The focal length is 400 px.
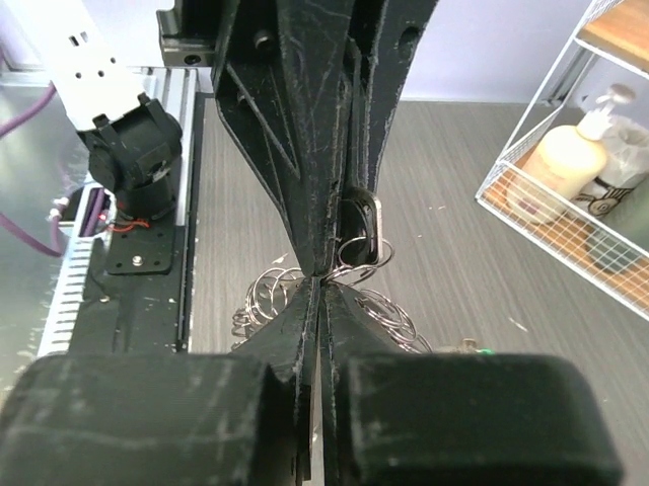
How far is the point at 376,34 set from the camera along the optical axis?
0.108 metres

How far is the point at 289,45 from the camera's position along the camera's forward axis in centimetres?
9.9

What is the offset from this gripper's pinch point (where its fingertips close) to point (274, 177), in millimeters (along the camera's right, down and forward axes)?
(-17, -43, 2)

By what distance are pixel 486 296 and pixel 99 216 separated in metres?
0.480

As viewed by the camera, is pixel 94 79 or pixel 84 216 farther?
pixel 84 216

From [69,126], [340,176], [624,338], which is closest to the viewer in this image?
[340,176]

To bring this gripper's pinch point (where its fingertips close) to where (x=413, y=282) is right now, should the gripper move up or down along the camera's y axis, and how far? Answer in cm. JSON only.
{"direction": "down", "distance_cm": 3.1}

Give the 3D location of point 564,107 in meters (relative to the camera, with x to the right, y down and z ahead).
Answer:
(0.449, -0.254, 0.741)

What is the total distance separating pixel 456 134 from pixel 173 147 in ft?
1.508

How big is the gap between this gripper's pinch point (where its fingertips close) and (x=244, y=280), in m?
0.319

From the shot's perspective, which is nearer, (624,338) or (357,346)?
(357,346)

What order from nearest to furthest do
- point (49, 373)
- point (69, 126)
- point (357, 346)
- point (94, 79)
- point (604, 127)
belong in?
point (49, 373), point (357, 346), point (94, 79), point (604, 127), point (69, 126)

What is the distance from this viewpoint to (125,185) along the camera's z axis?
40.0 cm

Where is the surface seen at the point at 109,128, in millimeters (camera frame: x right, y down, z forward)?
(-195, -103, 354)

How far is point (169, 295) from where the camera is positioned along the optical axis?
43.1cm

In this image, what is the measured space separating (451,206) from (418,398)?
561mm

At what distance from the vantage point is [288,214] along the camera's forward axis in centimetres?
14.8

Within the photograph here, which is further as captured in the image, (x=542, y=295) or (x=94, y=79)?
(x=542, y=295)

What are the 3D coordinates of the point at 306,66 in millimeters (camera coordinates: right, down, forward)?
(-5, -46, 103)

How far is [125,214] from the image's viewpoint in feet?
1.520

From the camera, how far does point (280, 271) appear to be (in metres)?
0.464

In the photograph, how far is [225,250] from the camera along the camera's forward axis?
0.475 m

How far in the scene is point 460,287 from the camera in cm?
48.4

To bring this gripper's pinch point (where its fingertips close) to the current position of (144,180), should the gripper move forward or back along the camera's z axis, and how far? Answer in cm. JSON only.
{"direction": "forward", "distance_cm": 25.4}

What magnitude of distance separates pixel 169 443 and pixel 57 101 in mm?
718

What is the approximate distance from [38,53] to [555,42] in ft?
2.606

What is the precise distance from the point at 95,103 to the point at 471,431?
1.344 feet
